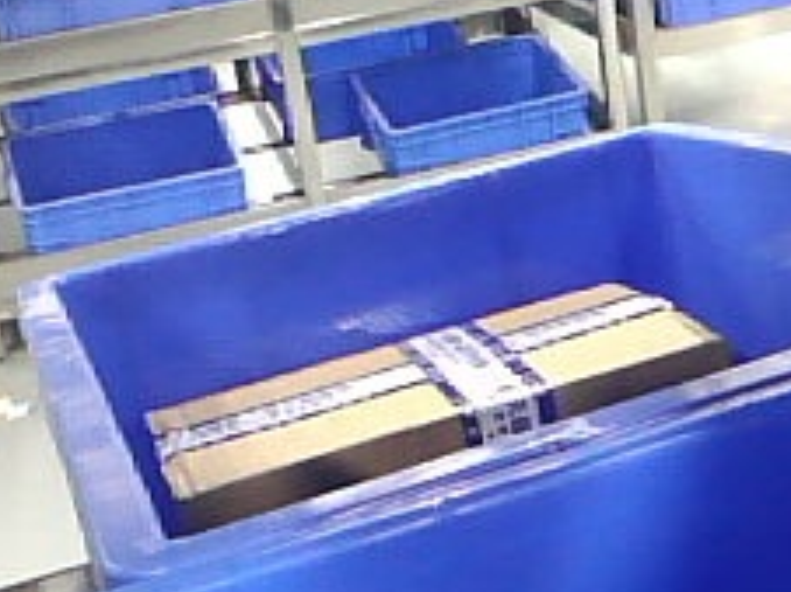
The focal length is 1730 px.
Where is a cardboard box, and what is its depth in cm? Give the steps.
Position in the image: (274, 443)
Edge pixels: (166, 474), (689, 317)
Size in pixels = √((689 - 166)² + (474 - 317)²) = 546 px
Physical size ≈ 25.9 cm
Distance from the camera = focal length · physical size / size in pixels = 1730 · 25.9 / 546 = 82.1 cm
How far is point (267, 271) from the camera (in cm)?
88.7
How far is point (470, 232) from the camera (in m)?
0.920
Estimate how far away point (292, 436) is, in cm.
79.9
